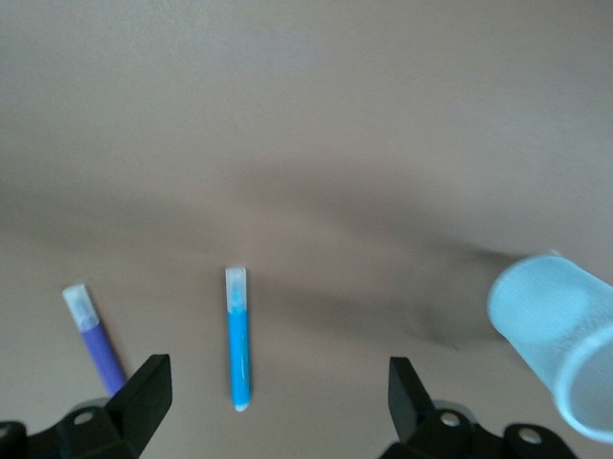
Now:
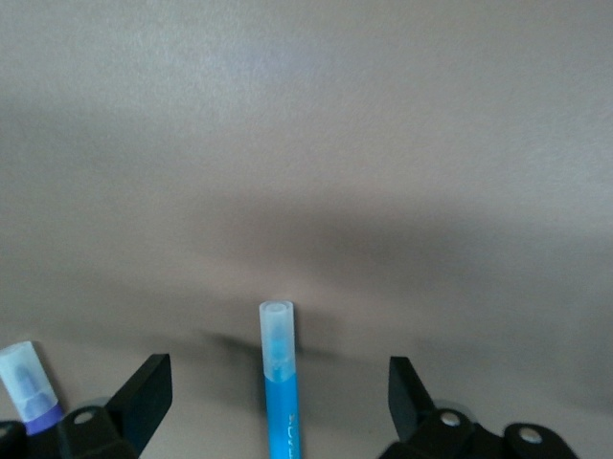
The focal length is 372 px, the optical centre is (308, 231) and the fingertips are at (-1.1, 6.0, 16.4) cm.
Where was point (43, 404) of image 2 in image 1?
[91, 322]
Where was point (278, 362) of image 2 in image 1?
[235, 303]
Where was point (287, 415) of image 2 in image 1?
[240, 335]
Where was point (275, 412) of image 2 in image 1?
[233, 333]
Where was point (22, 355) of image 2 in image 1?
[79, 293]
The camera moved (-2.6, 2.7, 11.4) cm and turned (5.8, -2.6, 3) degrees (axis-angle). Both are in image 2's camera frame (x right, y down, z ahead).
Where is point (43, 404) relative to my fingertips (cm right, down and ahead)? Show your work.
Same point in image 1: (91, 322)
Lens distortion: small
Without the rotation = (91, 322) rotated by (-5.8, 2.6, -3) degrees = (113, 371)
Shift in x = 113 − 43 = 70 px
Pixels from centre = 113 − 308 = -195 px
Depth = (focal length × move right − pixels from centre × move ahead) ÷ shift = (372 × (-2.6) − (-195) × 11.4) ÷ 70 = (-967.2 − (-2223)) ÷ 70 = 1255.8 ÷ 70 = 17.9 cm
Right of the camera ≈ -12.9 cm
Down from the camera ≈ 8.4 cm
Offset = (right, down, depth) − fingertips = (-12.9, 8.4, 17.9) − (-1.1, 6.0, 16.4) = (-11.8, 2.4, 1.5) cm
Between the fingers? no
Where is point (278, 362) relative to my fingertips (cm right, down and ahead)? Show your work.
Same point in image 1: (235, 303)
Lens distortion: small
Without the rotation = (235, 303) rotated by (-5.8, 2.6, -3) degrees = (256, 346)
Shift in x = 256 − 278 = -22 px
Pixels from centre = 256 − 308 = -52 px
Depth = (focal length × move right − pixels from centre × move ahead) ÷ shift = (372 × (-2.6) − (-52) × 11.4) ÷ (-22) = (-967.2 − (-592.8)) ÷ (-22) = -374.4 ÷ (-22) = 17.0 cm
Right of the camera = (x − centre x) × depth ÷ focal length = (278 − 308) × 17.0 ÷ 372 = -1.4 cm
Down from the camera = (y − centre y) × depth ÷ focal length = (362 − 231) × 17.0 ÷ 372 = 6.0 cm
Offset = (right, down, depth) − fingertips = (-1.4, 6.0, 17.0) − (-1.1, 6.0, 16.4) = (-0.3, 0.0, 0.6) cm
Between the fingers? maybe
